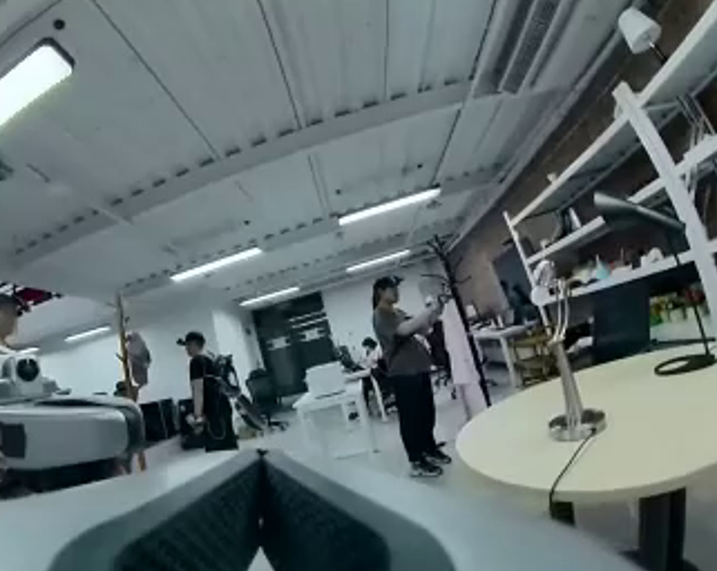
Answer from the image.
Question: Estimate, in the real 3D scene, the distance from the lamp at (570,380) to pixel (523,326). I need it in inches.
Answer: Approximately 153.6 inches

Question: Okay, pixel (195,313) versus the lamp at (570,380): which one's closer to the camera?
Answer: The lamp at (570,380)

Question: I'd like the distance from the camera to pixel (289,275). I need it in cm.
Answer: Approximately 500.6 centimetres

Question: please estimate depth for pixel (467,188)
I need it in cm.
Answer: Approximately 450.1 centimetres

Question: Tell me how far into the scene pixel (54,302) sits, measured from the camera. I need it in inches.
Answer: Approximately 156.6 inches

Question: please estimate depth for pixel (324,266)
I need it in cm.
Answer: Approximately 505.0 centimetres

